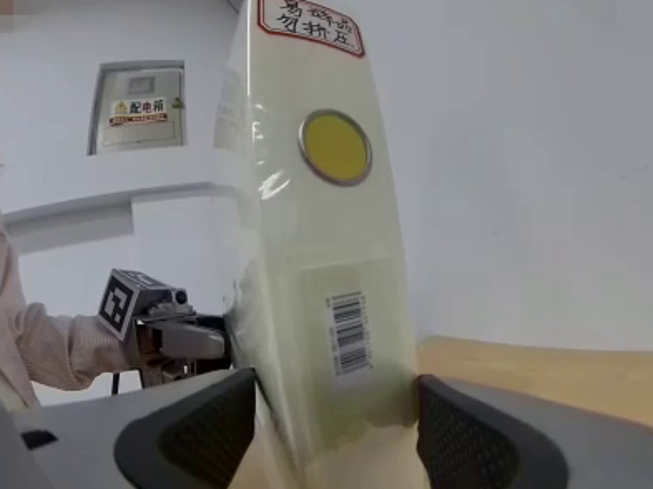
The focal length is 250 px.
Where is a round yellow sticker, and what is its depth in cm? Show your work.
Position in the image: (336, 148)
Edges: (306, 118), (364, 176)
Size in pixels = √((364 − 306)² + (176 − 118)²) = 82 px
True size ≈ 3.4 cm
Depth = focal length × true size ÷ size in pixels = 250 × 3.4 ÷ 82 = 10.4 cm
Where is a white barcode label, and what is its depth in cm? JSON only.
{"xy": [351, 336], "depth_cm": 9.5}
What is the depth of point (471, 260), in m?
0.531
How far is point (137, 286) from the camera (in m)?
0.226
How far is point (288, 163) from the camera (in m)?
0.092
